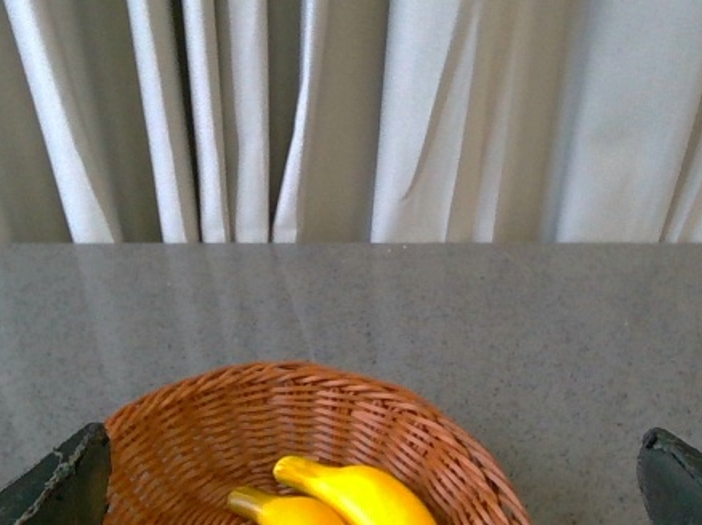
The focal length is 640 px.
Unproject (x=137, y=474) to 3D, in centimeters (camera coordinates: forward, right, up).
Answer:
(33.7, -11.7, -11.6)

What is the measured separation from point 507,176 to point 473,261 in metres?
0.084

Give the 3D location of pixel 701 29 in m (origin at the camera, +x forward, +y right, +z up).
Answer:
(0.510, 0.268, 0.178)

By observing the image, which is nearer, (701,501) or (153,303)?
(701,501)

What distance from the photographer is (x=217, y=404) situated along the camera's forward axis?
0.361m

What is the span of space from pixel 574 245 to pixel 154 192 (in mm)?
423

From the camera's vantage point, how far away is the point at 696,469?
88 millimetres

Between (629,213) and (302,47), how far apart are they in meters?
0.339

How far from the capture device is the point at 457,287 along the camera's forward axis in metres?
0.575

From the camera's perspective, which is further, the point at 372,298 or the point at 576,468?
the point at 372,298

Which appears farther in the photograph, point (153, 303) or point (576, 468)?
point (153, 303)

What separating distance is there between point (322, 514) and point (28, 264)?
0.447 meters

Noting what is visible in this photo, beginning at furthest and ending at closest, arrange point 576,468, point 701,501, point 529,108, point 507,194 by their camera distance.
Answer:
1. point 507,194
2. point 529,108
3. point 576,468
4. point 701,501

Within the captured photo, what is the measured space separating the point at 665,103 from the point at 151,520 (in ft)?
1.664

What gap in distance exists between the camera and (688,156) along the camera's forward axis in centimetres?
58.6

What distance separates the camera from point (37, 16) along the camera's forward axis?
0.526m

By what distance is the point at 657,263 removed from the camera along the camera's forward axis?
2.001ft

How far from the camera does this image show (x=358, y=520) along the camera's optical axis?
297 mm

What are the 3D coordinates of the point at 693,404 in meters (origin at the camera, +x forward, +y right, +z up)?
(0.441, 0.235, -0.098)

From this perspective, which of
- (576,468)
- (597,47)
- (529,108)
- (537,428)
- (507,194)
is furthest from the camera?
(507,194)

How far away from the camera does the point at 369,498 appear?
304 mm

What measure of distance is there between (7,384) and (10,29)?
32.3cm

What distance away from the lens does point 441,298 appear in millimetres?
559
